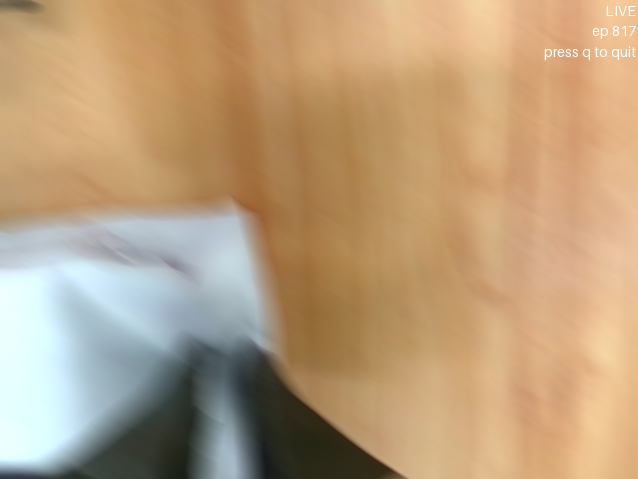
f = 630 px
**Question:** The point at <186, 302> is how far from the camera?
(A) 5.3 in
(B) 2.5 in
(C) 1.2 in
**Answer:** (A) 5.3 in

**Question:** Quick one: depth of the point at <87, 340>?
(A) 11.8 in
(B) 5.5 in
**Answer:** (B) 5.5 in

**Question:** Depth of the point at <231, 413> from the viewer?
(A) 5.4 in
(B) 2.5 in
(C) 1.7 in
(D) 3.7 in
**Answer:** (A) 5.4 in

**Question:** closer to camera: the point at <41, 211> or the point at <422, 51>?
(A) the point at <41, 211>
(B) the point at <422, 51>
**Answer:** (B) the point at <422, 51>

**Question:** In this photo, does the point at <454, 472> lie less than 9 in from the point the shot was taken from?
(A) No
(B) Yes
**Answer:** (B) Yes

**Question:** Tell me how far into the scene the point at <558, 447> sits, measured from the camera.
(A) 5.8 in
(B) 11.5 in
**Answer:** (A) 5.8 in

